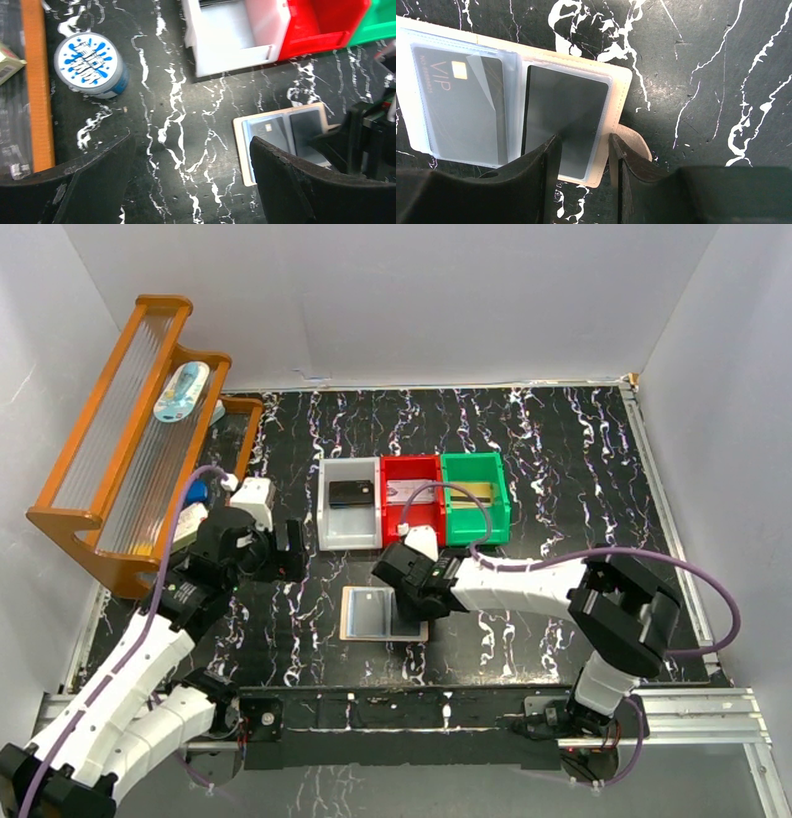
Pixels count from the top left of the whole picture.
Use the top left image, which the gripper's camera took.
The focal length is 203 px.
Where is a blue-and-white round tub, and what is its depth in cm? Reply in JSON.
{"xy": [89, 63], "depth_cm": 21.3}
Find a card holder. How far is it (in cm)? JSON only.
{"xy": [268, 128], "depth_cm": 31.3}
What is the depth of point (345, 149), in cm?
25.1
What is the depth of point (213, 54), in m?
0.26
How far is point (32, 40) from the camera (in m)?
0.25
